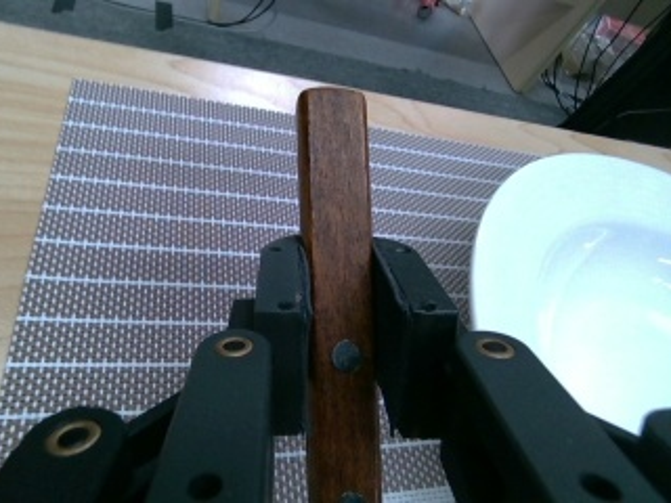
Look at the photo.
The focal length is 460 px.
Question: Where in the image do you see a plate, and how far from the camera (in cm)?
Answer: x=607, y=283, 19.4 centimetres

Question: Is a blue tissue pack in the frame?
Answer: No

